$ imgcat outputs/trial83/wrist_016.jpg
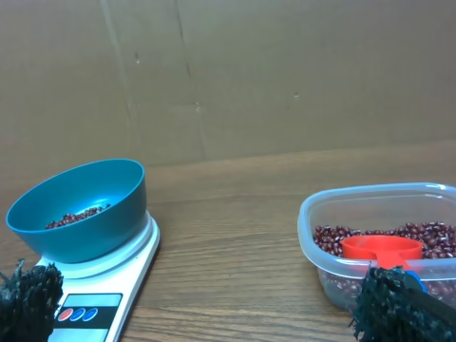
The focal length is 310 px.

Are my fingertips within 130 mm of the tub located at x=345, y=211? No
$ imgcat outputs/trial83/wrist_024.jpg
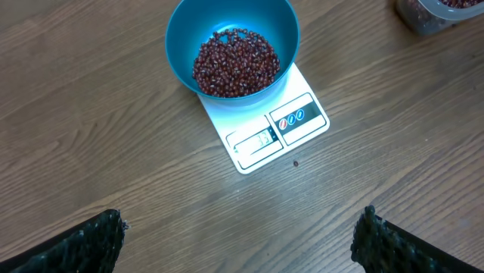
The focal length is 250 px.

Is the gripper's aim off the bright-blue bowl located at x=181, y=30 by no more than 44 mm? No
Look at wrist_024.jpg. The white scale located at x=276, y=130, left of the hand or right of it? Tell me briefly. It's right for the white scale located at x=276, y=130.
